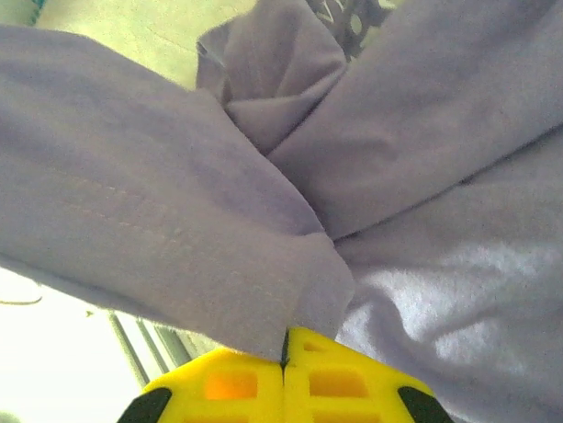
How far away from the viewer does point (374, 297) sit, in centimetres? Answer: Approx. 16.7 centimeters
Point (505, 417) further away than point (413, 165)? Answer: No
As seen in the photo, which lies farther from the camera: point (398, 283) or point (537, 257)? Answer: Point (398, 283)
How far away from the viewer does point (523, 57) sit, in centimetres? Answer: Approx. 15.1 centimeters
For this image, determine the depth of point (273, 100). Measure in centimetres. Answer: Approx. 18.2 centimeters
